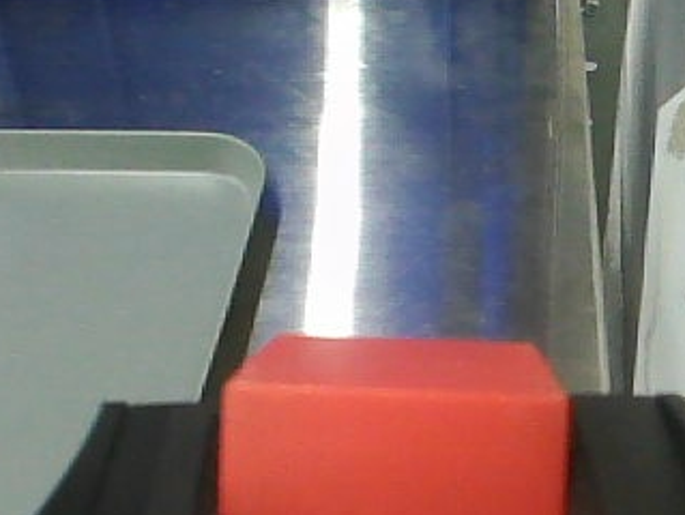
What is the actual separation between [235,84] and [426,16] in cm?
11.0

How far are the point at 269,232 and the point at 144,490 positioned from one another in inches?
13.19

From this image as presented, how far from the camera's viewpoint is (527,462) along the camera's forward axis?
99 millimetres

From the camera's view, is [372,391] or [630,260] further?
[630,260]

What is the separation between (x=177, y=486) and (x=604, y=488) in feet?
0.126

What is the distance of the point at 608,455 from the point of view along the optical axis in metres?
0.101

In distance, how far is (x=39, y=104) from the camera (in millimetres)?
515

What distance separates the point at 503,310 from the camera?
15.39 inches

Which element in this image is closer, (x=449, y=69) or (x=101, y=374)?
(x=101, y=374)

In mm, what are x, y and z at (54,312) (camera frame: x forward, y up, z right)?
(407, -20, -107)

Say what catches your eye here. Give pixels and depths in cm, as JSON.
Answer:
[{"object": "steel tabletop", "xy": [411, 114], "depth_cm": 48.3}]

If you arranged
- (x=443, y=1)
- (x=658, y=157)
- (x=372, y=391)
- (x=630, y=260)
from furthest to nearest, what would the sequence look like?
(x=630, y=260) → (x=658, y=157) → (x=443, y=1) → (x=372, y=391)

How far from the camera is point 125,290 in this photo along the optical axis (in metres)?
0.412

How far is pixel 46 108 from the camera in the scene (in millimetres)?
511

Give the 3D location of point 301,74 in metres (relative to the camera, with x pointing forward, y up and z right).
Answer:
(0.515, 0.090, -0.020)

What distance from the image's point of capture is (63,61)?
54.7 cm

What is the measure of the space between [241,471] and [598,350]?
29.6 centimetres

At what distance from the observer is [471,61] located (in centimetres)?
51.2
